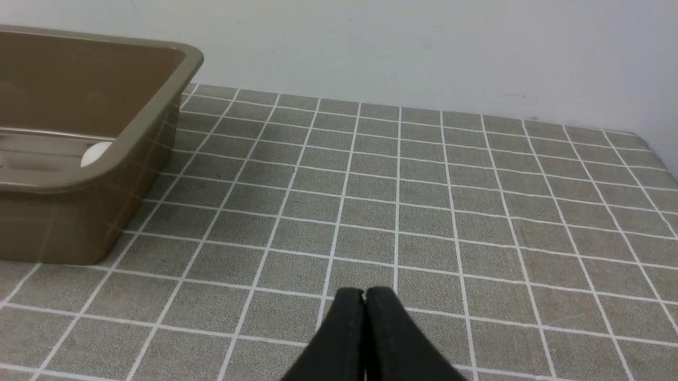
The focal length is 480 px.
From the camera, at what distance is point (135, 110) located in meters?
0.457

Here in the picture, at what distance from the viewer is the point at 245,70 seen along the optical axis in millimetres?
579

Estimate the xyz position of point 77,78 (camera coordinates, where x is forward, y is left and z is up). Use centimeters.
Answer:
(44.1, 24.8, 11.1)

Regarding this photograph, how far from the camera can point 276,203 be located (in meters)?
0.411

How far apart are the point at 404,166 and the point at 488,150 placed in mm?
105

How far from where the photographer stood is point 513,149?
0.522 meters

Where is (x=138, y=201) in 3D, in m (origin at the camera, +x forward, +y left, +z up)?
(0.387, 0.169, -0.002)

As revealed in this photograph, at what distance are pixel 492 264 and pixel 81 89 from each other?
396mm

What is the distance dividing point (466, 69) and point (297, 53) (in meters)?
0.196

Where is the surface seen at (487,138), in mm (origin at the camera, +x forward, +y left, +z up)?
(538, -154, 68)

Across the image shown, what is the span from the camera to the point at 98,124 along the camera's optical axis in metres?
0.464

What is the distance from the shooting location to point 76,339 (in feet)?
0.939

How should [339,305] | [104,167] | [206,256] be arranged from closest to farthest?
[339,305]
[104,167]
[206,256]

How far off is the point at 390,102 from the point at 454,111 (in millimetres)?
80

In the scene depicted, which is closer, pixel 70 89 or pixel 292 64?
pixel 70 89

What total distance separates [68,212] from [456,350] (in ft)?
0.849

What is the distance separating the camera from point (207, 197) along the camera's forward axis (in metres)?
0.410

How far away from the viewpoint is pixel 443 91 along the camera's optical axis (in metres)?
0.574

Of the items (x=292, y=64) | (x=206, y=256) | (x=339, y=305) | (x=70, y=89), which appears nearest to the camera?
(x=339, y=305)

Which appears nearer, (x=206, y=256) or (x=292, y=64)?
(x=206, y=256)

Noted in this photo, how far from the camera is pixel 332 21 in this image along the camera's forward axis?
0.535 metres

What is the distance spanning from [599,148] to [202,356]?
1.550ft
